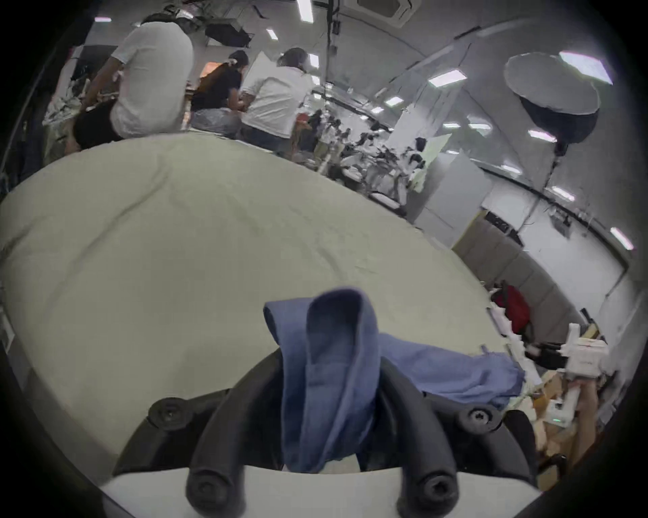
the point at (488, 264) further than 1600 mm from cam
no
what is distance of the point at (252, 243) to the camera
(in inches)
about 10.9 in
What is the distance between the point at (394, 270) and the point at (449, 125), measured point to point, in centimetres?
about 796.3 cm
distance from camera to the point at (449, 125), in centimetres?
about 491.4 cm
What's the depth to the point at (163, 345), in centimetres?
about 11.3 cm
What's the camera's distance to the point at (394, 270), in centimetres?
about 43.9 cm
